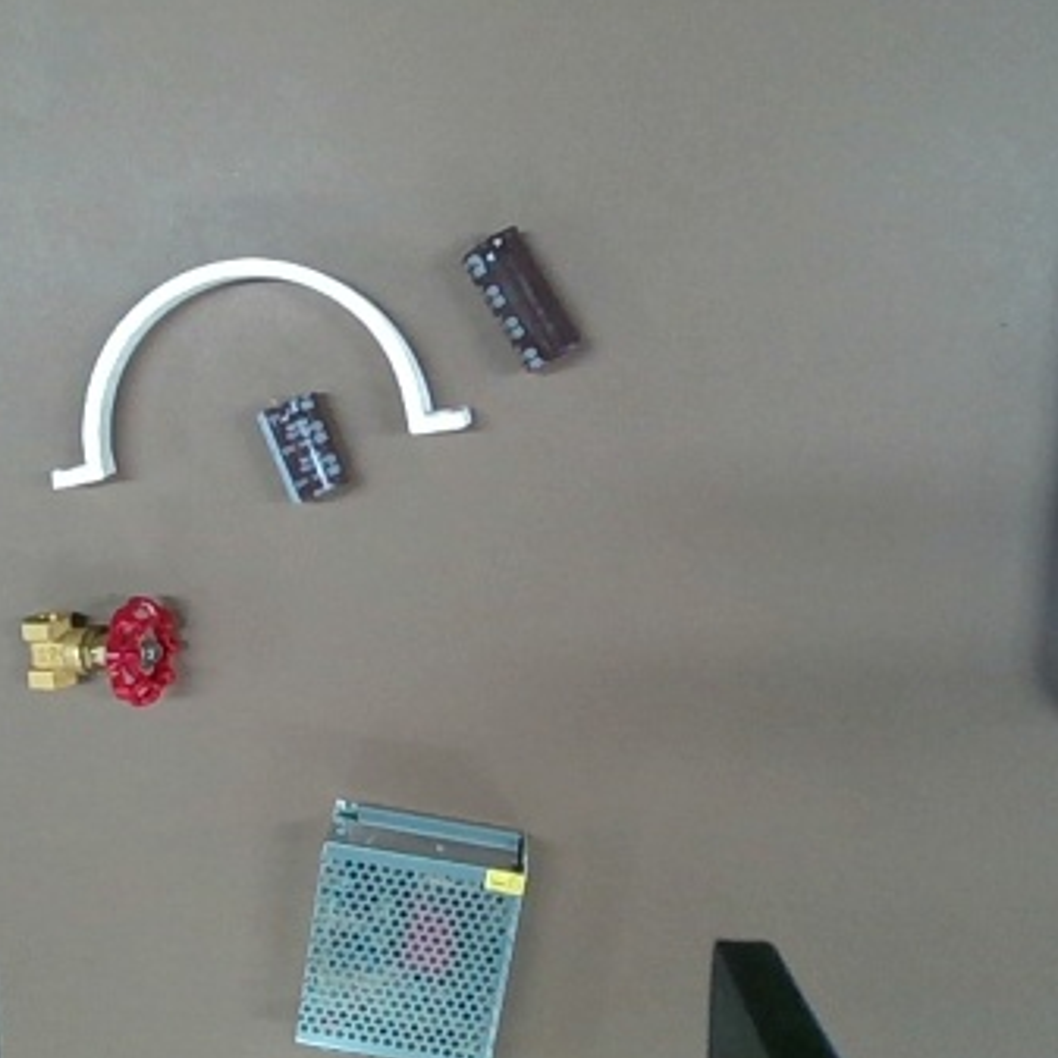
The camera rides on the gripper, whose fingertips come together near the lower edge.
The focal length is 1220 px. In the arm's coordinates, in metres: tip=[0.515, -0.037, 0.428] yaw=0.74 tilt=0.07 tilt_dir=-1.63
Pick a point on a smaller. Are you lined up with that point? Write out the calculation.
Smaller: at (503, 268)
Where the gripper would land: (449, 554)
Offset right in the image ≈ 0.028 m
Offset up in the image ≈ 0.134 m
Image right, in the arm's axes = (cos(yaw), sin(yaw)) = (cos(0.74), sin(0.74)) = (0.738, 0.674)
Image up, in the arm's axes = (-sin(yaw), cos(yaw)) = (-0.674, 0.738)
Move = offset right * image right + offset up * image up = 0.028 * (0.738, 0.674) + 0.134 * (-0.674, 0.738) = (-0.070, 0.118) m
Target = tip + move = (0.515, -0.037) + (-0.070, 0.118) = (0.445, 0.081) m
Distance to move = sqrt((-0.070)^2 + 0.118^2) = 0.137 m
Lined up (within 0.02 m)? 0.137 >= 0.02, so no
